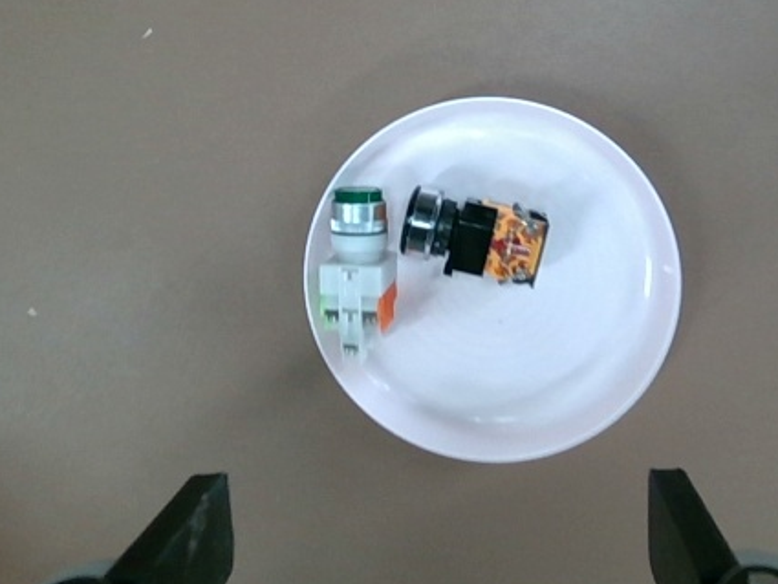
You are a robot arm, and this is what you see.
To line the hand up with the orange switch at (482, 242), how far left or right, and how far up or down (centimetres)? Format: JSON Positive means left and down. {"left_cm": -1.1, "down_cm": -3.2}
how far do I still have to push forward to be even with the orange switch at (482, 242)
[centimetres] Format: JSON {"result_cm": 17.3}
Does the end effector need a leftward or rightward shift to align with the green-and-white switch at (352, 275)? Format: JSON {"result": "left"}
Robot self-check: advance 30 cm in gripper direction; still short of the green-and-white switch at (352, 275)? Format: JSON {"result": false}
